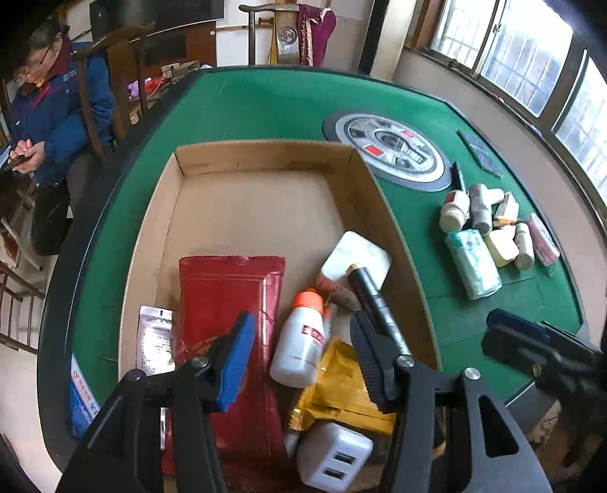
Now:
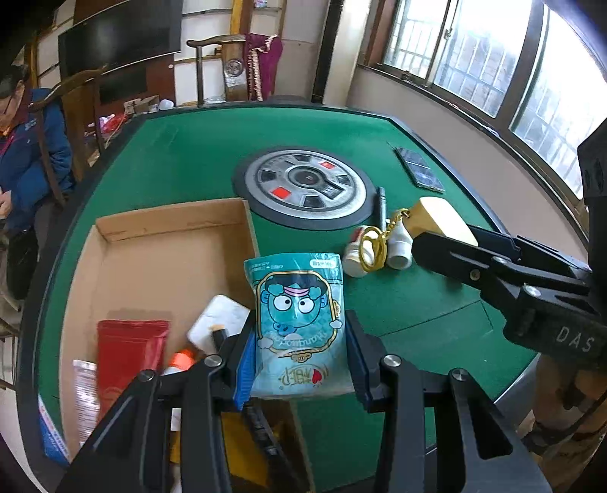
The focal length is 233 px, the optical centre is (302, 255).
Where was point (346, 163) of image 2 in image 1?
[422, 135]
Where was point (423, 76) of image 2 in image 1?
[470, 66]
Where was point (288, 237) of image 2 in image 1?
[389, 190]
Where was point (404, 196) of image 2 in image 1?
[473, 173]
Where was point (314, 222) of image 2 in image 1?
[409, 181]
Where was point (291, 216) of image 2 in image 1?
[388, 173]
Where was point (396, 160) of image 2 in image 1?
[460, 140]
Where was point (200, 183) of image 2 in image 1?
[288, 130]
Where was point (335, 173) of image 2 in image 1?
[415, 142]
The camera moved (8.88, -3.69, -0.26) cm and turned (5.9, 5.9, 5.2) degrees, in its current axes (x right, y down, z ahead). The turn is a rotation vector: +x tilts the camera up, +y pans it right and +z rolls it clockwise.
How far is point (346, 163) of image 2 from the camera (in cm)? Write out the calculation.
Match in image 1: (422, 135)
Lens distortion: too large to triangulate
Estimated depth: about 41.2 cm
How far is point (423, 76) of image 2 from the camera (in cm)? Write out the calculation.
Match in image 1: (470, 66)
Lens distortion: too large to triangulate
Estimated depth: about 113.7 cm
